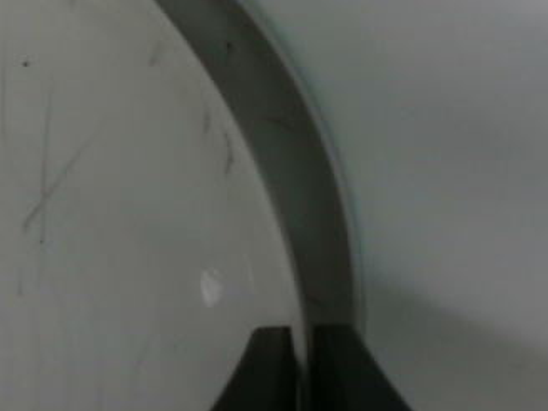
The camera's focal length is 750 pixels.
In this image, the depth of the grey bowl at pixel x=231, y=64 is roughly 0.16 m.
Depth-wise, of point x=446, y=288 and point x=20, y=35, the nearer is point x=20, y=35.
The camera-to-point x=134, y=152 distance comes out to 0.14 m.
